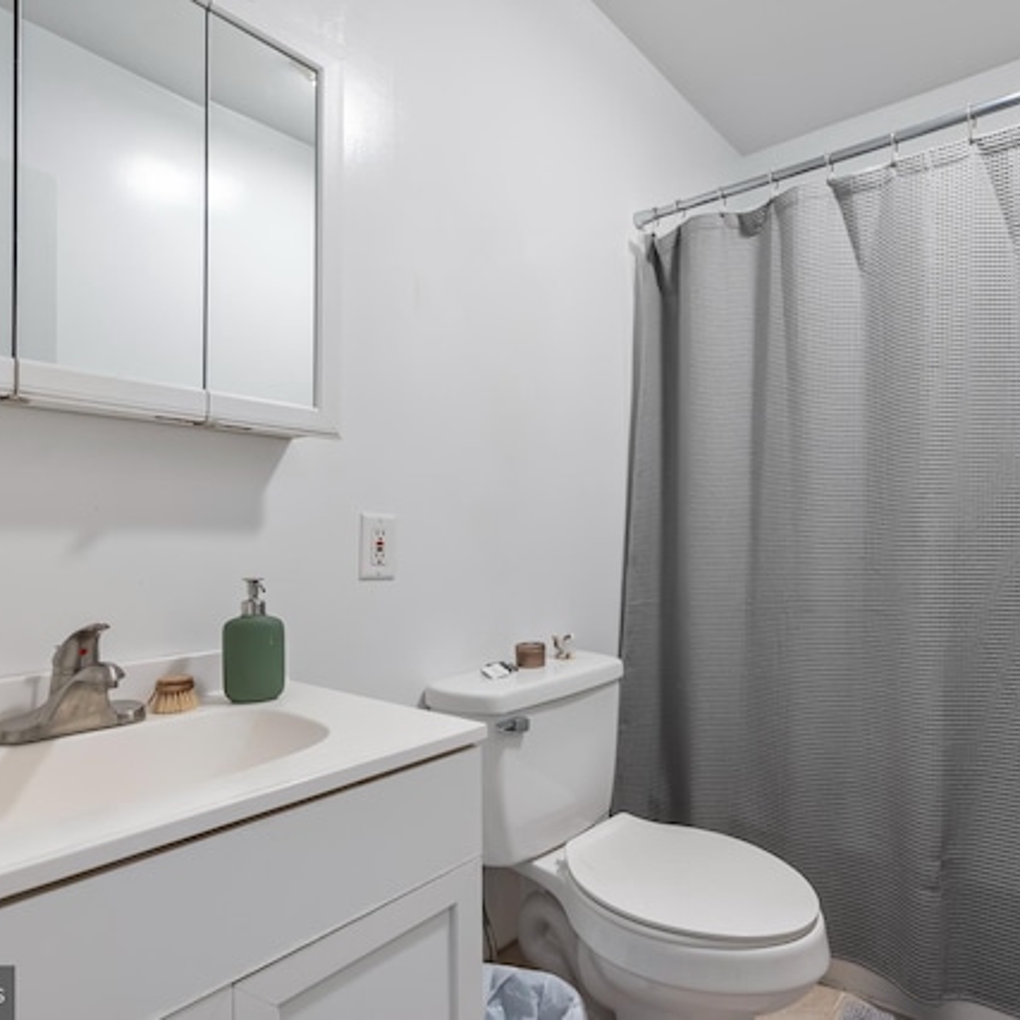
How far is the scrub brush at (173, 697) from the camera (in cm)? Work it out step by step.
Edge pixels: (147, 703), (199, 703)
Physical size parallel to the image plane: about 7.0 cm
Size in pixels = 199 - 147 = 52 px
Focal length: about 700 px
Depth = focal length * physical size / size in pixels = 700 * 7.0 / 52 = 94.2 cm
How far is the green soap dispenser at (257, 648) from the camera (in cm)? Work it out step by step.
Edge pixels: (254, 577), (253, 703)
Physical size parallel to the image plane: about 17.4 cm
Size in pixels = sqrt((254 - 253)^2 + (703 - 577)^2) = 126 px
Depth = focal length * physical size / size in pixels = 700 * 17.4 / 126 = 96.7 cm
